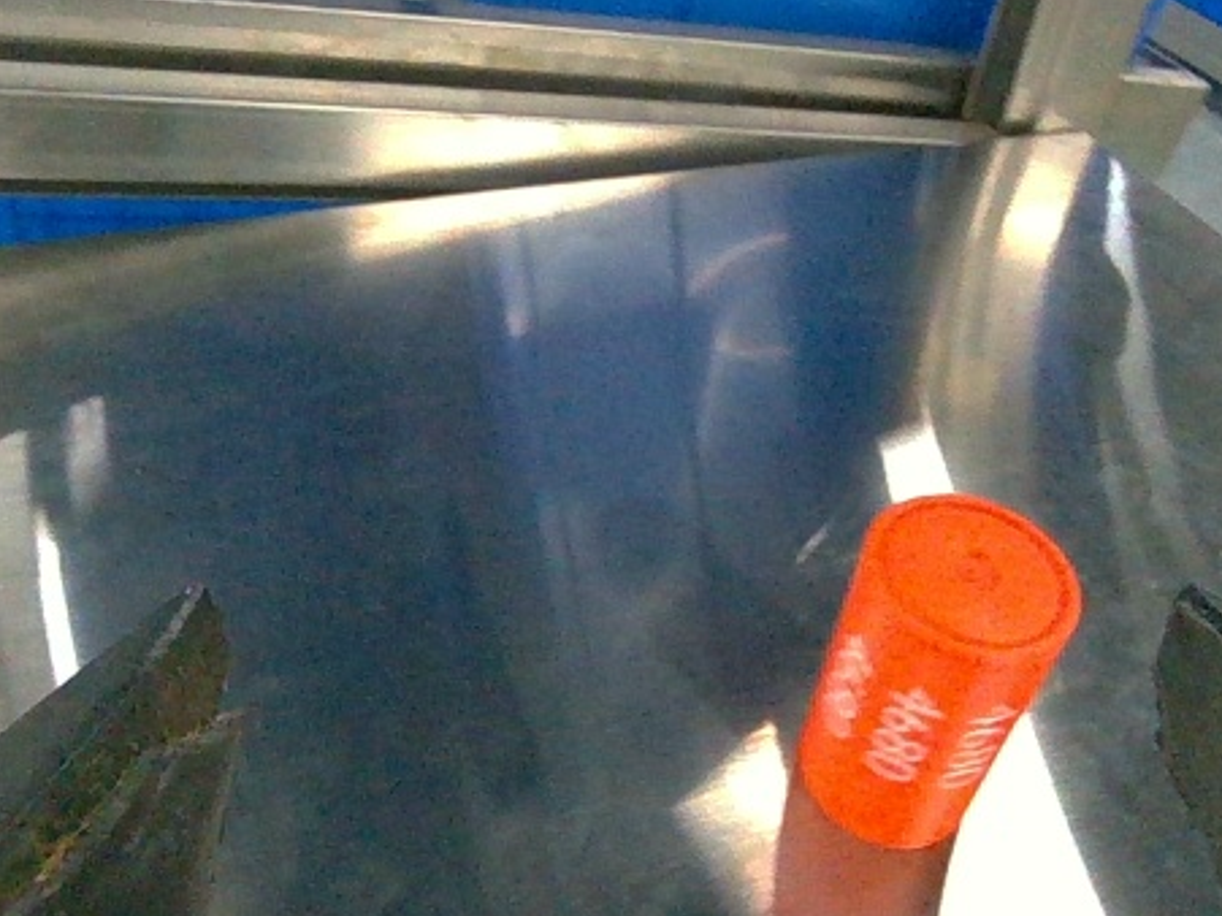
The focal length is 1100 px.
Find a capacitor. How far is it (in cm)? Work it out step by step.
Position in the image: (941, 668)
Opposite edges: (838, 621), (1015, 720)
Size in pixels = √((1015 − 838)² + (720 − 621)²) = 203 px
True size ≈ 4.4 cm
Depth = focal length × true size / size in pixels = 1100 × 4.4 / 203 = 23.8 cm
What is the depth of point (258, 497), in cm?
36.9
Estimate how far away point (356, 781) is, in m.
0.289
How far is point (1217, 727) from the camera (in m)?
0.092
